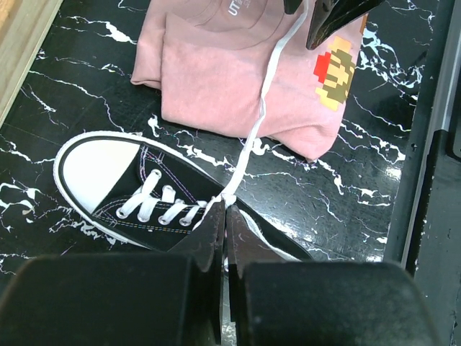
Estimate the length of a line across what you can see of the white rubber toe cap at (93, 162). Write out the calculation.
True span ≈ 4.4 cm
Edge pixels: (73, 147), (117, 181)
Span in the image = sqrt((117 - 73)^2 + (181 - 147)^2) = 56 px
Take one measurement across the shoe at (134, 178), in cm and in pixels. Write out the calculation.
True span ≈ 8.8 cm
Edge pixels: (98, 228), (161, 143)
Span in the image = sqrt((161 - 98)^2 + (228 - 143)^2) = 106 px
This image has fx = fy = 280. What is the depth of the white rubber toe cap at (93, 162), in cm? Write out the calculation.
Distance = focal length * true span / span in the image = 280 * 4.4 / 56 = 22.0 cm
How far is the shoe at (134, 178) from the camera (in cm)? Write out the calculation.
Distance = focal length * true span / span in the image = 280 * 8.8 / 106 = 23.2 cm
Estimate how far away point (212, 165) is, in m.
0.286
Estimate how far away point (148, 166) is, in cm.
23.6
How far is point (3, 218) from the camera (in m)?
0.239
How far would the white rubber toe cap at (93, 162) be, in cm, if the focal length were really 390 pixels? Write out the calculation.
Distance = focal length * true span / span in the image = 390 * 4.4 / 56 = 30.6 cm
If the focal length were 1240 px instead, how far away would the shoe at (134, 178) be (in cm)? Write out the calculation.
Distance = focal length * true span / span in the image = 1240 * 8.8 / 106 = 102.9 cm
